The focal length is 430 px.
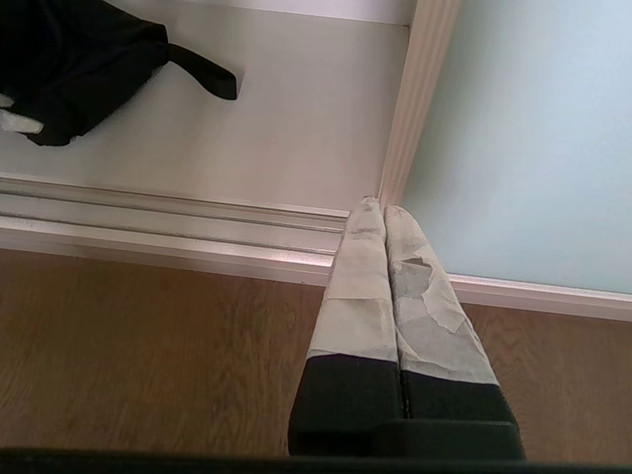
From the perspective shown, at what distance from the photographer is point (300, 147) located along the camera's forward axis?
758 mm

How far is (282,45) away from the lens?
0.858m

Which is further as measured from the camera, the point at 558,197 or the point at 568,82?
the point at 558,197

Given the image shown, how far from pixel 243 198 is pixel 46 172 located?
341mm

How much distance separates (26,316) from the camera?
709mm

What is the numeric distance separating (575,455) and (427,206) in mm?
480

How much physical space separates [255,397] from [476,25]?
584 mm

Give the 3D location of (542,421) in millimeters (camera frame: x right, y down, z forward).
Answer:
(367, 299, 656)

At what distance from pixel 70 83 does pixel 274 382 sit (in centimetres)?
58.9

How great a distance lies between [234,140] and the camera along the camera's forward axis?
0.765 metres

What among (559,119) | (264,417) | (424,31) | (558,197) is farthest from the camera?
(264,417)

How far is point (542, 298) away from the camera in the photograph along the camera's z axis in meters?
0.679

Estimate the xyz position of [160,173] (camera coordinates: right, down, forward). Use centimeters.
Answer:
(-26.5, -10.9, 74.1)

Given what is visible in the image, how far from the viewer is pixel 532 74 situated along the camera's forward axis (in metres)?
0.286

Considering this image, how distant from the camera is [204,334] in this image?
69.8 cm

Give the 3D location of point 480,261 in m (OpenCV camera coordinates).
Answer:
(0.235, 0.035, 0.589)

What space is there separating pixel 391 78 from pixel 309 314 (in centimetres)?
48.1

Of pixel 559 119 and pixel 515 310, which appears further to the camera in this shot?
pixel 515 310

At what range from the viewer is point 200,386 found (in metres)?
0.662

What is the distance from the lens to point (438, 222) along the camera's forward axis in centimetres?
50.0

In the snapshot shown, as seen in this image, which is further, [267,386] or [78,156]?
[78,156]

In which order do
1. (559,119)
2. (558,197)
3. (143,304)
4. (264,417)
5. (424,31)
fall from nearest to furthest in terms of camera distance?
1. (424,31)
2. (559,119)
3. (558,197)
4. (264,417)
5. (143,304)

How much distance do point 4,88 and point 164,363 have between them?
1.714 ft
